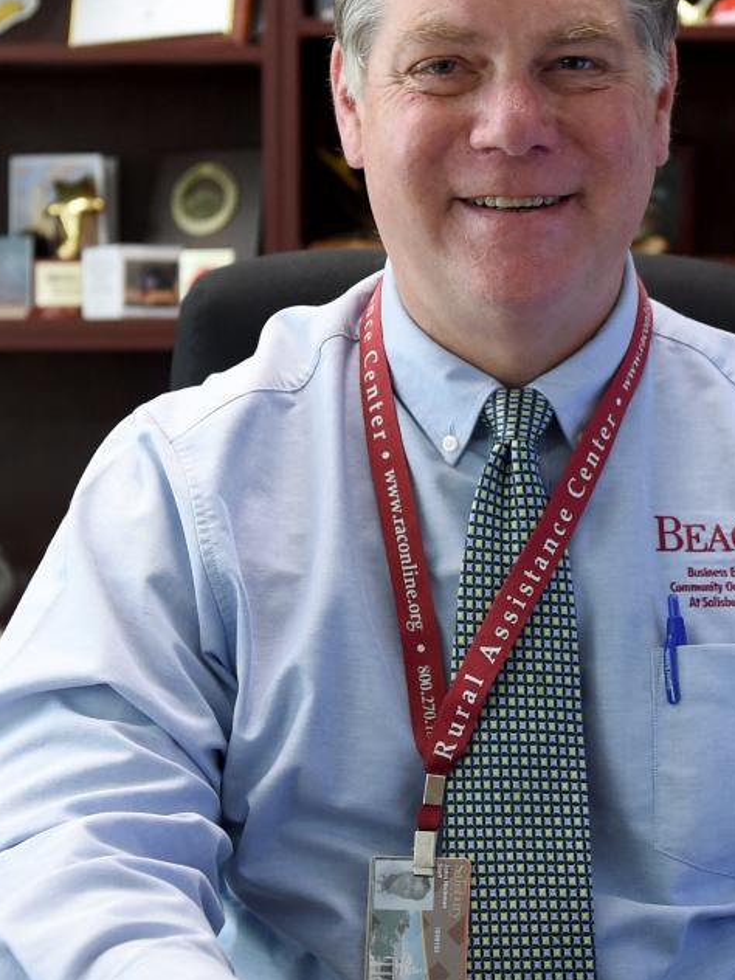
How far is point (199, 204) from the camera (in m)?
3.500
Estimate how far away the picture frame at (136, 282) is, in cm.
336.3
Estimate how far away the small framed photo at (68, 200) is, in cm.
350.2
